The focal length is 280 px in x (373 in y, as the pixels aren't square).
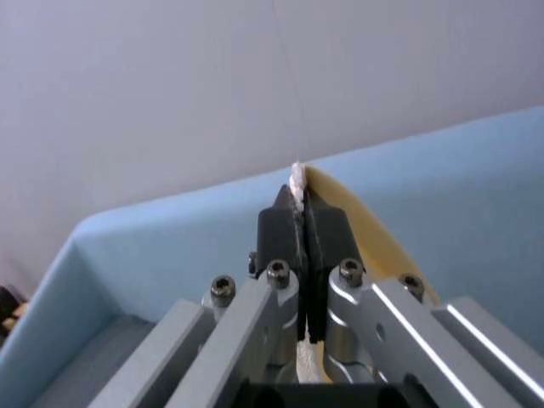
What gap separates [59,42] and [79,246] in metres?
0.643

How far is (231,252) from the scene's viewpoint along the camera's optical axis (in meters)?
0.751

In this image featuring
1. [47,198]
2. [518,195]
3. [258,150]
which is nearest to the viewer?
[518,195]

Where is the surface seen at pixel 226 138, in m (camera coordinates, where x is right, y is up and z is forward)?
(-0.118, 0.138, 0.761)

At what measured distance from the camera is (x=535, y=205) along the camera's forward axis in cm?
38.0

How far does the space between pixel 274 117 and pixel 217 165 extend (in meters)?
0.234

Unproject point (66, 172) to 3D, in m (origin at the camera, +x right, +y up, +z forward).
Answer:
(-0.908, 0.109, 1.225)

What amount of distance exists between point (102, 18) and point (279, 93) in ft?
1.726

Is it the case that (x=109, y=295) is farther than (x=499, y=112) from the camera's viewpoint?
Yes

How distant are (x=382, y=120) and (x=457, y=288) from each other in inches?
10.81

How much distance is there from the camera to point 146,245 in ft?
3.117

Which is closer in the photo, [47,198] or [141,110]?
[141,110]

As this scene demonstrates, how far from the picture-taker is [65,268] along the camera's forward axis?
1183mm

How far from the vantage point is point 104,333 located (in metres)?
1.240

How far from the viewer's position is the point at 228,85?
2.244 ft

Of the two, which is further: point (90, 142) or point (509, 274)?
point (90, 142)

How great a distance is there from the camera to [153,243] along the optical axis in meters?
0.923

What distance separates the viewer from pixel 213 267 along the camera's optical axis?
2.679 ft

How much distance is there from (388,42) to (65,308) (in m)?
1.410

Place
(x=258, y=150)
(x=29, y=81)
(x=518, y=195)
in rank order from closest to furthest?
(x=518, y=195) < (x=258, y=150) < (x=29, y=81)

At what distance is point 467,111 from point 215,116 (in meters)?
0.563

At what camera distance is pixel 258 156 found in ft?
2.443

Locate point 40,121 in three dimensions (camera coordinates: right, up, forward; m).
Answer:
(-0.944, 0.261, 1.126)
